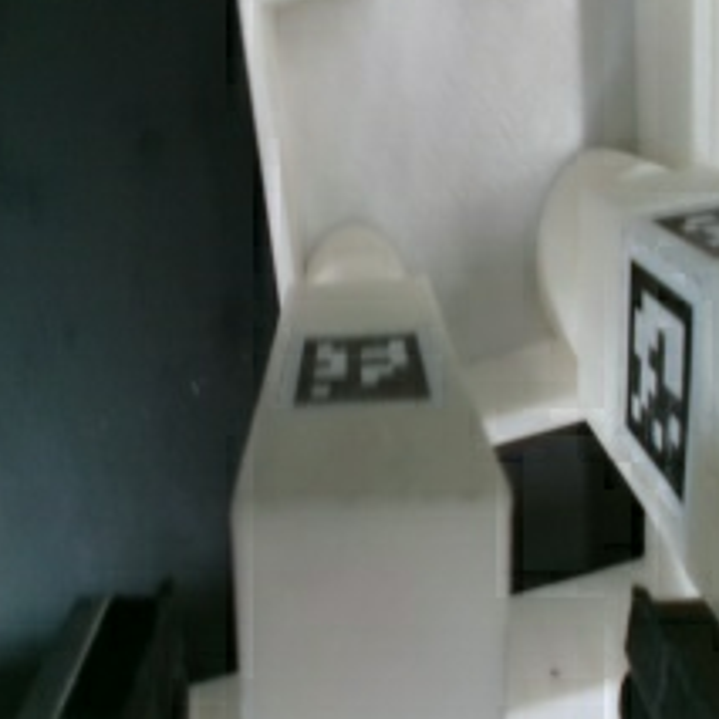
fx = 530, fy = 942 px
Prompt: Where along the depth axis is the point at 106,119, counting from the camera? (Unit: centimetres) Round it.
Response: Depth: 14 cm.

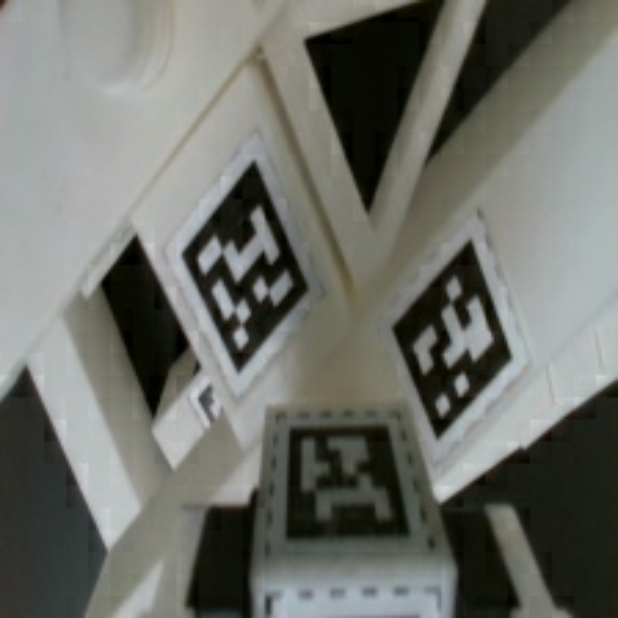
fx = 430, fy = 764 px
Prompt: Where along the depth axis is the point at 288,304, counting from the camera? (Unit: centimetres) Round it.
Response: Depth: 9 cm.

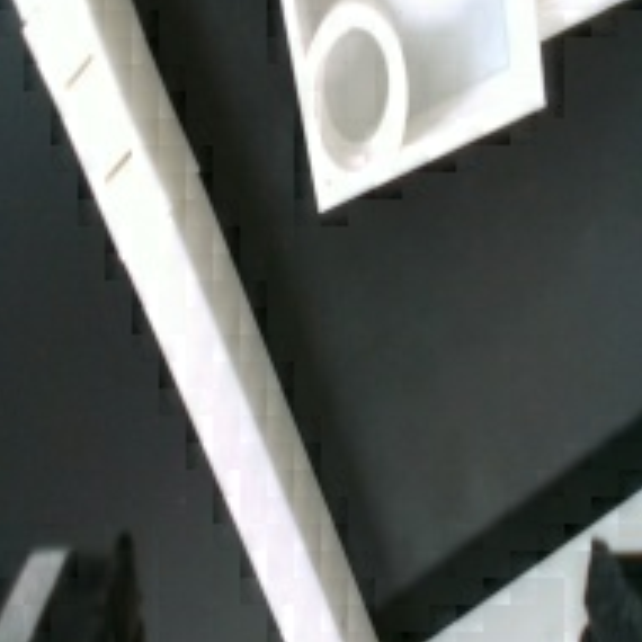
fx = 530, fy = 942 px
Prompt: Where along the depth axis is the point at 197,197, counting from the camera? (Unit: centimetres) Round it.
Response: Depth: 20 cm.

